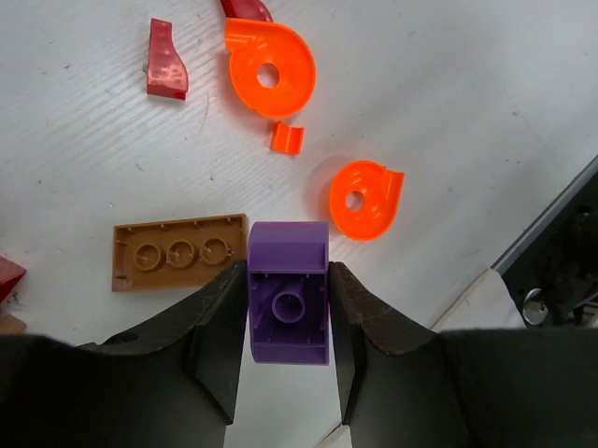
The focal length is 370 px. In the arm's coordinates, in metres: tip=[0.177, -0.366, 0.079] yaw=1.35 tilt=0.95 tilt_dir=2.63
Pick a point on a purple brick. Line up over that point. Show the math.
Purple brick: at (287, 252)
Where the gripper would land: (287, 268)
Gap right in the picture ≈ -0.003 m
Gap up in the picture ≈ 0.008 m
Picture right, in the arm's axes = (cos(yaw), sin(yaw)) = (cos(1.35), sin(1.35)) = (0.219, 0.976)
Picture up, in the arm's axes = (-sin(yaw), cos(yaw)) = (-0.976, 0.219)
Move = gap right × picture right + gap up × picture up = -0.003 × (0.219, 0.976) + 0.008 × (-0.976, 0.219) = (-0.008, -0.001) m
Goal = tip + move = (0.177, -0.366) + (-0.008, -0.001) = (0.169, -0.367) m
Length of the move = √((-0.008)² + (-0.001)²) = 0.008 m
Lined up already (within 0.02 m)? 0.008 < 0.02, so yes
